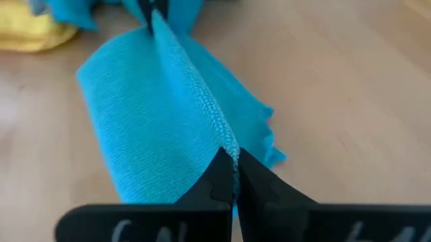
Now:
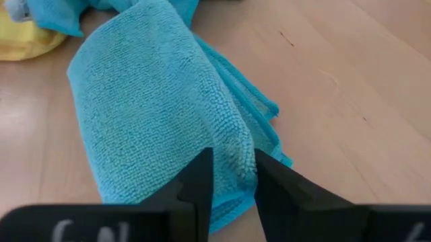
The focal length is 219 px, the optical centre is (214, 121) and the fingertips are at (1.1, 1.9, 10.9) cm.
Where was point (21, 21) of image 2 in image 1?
[38, 15]
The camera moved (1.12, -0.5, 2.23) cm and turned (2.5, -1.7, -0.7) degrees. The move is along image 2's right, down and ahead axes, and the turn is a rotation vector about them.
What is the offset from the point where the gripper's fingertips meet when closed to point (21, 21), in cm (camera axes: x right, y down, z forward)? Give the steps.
Match in image 1: (38, 15)
Lens distortion: small
With the camera's turn undone = (38, 15) rotated by (-2.5, 1.7, 0.7) degrees = (53, 27)
Parallax in x = 53 - 21 = 32 px
Pixels from centre = 53 - 214 = -161 px
Depth = (focal length × move right - pixels from centre × move ahead) / parallax = (219 × 1.12 - (-161) × 2.23) / 32 = (245.28 - (-359.03)) / 32 = 604.31 / 32 = 18.9 cm
Right of the camera ≈ -16.8 cm
Down from the camera ≈ -8.7 cm
Offset = (right, down, depth) - fingertips = (-16.8, -8.7, 18.9) - (1.1, 1.9, 10.9) = (-17.9, -10.6, 8.0) cm
Is that point where the fingertips would close? no
